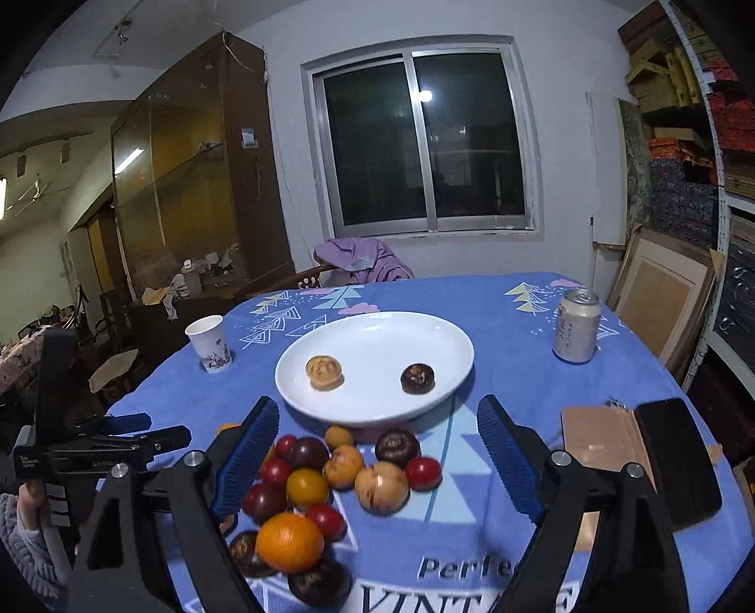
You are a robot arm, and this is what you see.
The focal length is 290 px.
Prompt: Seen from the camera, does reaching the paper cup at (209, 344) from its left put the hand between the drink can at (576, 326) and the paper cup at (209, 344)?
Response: no

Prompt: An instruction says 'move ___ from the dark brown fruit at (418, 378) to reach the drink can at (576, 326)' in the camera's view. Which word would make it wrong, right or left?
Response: left

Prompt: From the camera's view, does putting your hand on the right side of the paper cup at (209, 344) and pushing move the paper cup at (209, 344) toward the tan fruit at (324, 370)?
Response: no

